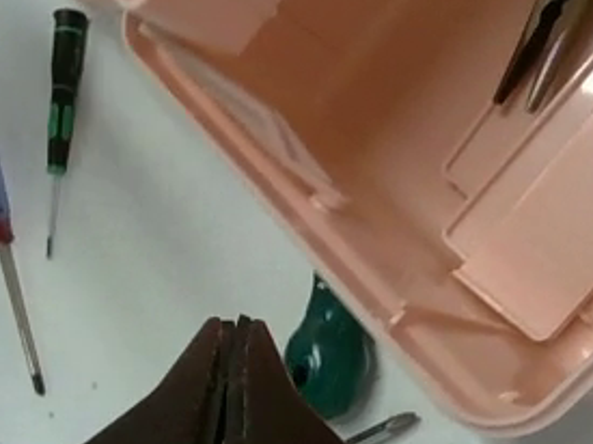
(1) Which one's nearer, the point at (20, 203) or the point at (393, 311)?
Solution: point at (393, 311)
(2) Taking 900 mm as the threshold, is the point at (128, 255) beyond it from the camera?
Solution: No.
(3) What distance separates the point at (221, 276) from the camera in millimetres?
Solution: 402
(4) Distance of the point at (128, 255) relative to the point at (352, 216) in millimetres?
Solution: 189
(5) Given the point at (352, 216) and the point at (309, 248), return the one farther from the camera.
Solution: point at (352, 216)
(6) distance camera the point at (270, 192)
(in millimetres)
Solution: 261
